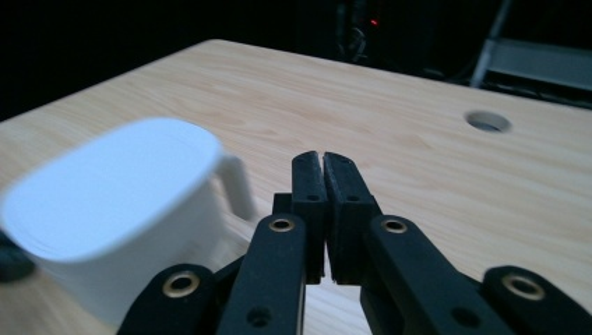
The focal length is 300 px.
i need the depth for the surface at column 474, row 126 0.377 metres
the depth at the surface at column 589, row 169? 0.297 metres
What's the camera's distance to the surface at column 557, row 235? 0.240 metres
